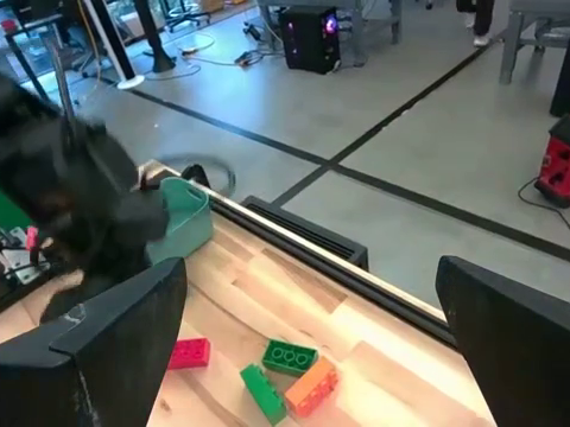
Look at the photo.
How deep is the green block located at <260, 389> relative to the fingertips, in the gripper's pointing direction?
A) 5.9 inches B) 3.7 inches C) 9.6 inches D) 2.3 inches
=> C
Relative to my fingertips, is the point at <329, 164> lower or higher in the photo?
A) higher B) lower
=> A
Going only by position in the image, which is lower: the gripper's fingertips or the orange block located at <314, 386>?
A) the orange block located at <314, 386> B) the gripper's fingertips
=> A
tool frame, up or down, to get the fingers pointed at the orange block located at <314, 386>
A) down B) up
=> A
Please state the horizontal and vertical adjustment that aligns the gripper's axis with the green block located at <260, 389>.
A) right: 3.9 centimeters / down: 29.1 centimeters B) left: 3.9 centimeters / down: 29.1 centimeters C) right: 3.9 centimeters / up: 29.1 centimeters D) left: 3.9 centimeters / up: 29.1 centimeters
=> B
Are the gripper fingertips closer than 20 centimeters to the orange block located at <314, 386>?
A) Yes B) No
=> B
